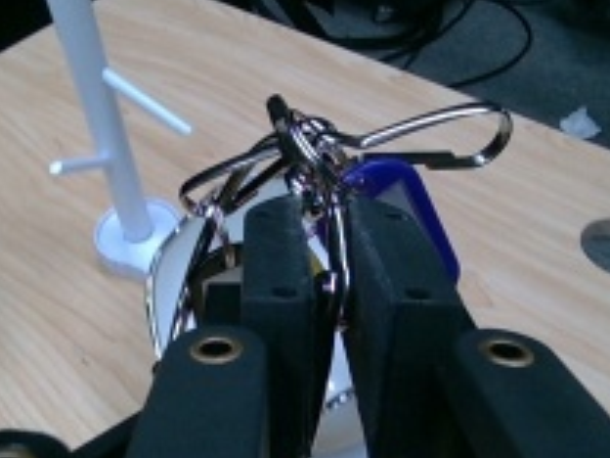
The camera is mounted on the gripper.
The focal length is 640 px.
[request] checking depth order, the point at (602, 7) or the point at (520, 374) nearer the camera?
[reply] the point at (520, 374)
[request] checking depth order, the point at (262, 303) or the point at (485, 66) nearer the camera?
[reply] the point at (262, 303)
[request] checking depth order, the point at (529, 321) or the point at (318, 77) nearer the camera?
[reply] the point at (529, 321)
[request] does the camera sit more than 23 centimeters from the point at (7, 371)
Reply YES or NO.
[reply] YES
